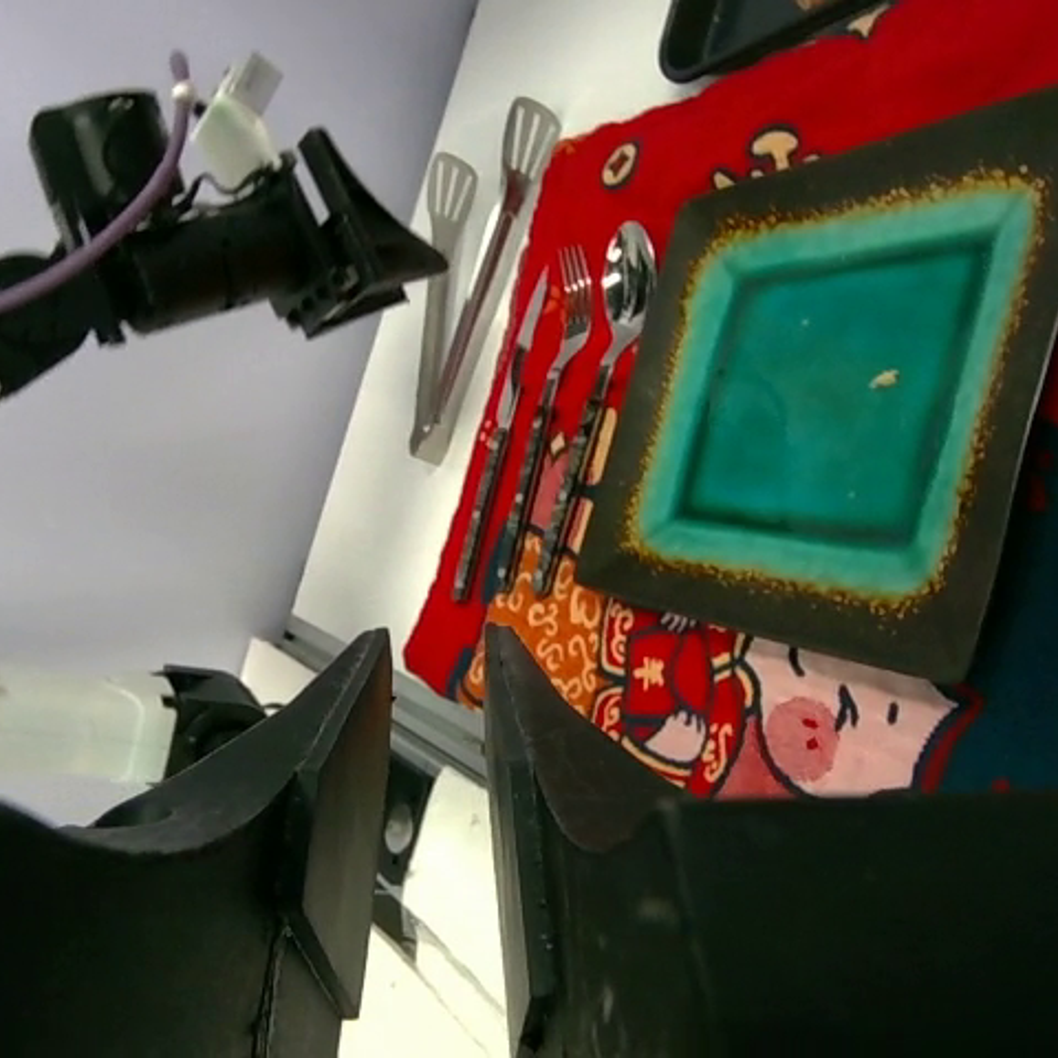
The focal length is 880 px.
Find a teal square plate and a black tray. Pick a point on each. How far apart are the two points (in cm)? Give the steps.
Teal square plate: pixel (812, 463), depth ≈ 35.0 cm
Black tray: pixel (710, 34), depth ≈ 50.8 cm
Offset in the image plane ≈ 26.6 cm
Depth offset = 50.8 - 35.0 = 15.8 cm
Straight-line distance = √(offset in the image plane² + depth offset²) = √(26.6² + 15.8²) = 30.9 cm
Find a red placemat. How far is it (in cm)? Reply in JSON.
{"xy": [730, 715], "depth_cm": 35.4}
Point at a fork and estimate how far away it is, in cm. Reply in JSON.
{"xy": [578, 298], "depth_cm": 52.6}
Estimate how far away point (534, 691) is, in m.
0.112
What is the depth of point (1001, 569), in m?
0.283
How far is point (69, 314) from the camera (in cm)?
44.9
